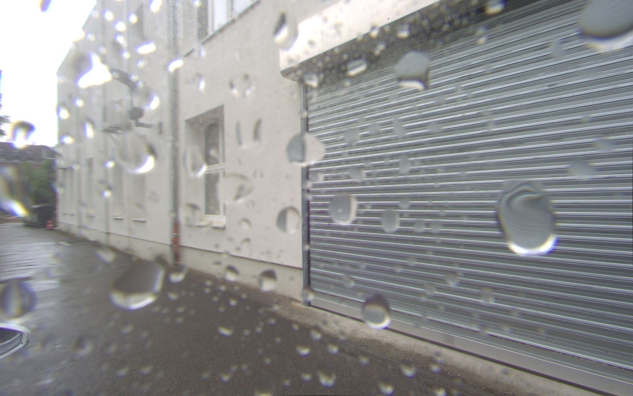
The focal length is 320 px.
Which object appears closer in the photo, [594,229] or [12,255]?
[594,229]

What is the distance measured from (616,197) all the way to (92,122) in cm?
1607

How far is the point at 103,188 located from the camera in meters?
11.8

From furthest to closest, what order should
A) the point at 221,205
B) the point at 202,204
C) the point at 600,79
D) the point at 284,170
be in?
the point at 202,204
the point at 221,205
the point at 284,170
the point at 600,79

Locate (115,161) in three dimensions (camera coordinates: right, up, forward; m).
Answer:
(-6.92, 1.40, 11.15)

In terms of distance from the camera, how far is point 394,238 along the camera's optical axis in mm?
3696

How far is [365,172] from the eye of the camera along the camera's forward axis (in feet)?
13.2

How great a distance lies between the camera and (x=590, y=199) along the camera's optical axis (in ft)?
8.42

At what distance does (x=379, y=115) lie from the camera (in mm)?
3835

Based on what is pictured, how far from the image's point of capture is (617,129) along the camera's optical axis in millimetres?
2441

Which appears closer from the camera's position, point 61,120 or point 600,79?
point 600,79

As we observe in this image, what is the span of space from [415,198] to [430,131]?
2.29 feet

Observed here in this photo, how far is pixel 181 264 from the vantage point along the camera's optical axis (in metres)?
7.82

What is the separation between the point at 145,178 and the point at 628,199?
10.7m

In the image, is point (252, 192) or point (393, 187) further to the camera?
point (252, 192)

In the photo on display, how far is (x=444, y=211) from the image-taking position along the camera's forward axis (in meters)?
3.32

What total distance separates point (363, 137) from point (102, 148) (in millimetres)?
11413

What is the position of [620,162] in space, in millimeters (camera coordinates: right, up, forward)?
(2262, 294, 2411)

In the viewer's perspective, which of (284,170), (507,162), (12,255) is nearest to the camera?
(507,162)

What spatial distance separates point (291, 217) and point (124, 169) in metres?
9.06

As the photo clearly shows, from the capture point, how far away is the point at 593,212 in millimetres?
2510

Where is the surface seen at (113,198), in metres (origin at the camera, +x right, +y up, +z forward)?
(-7.03, 0.17, 11.17)

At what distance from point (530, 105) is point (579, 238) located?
114cm
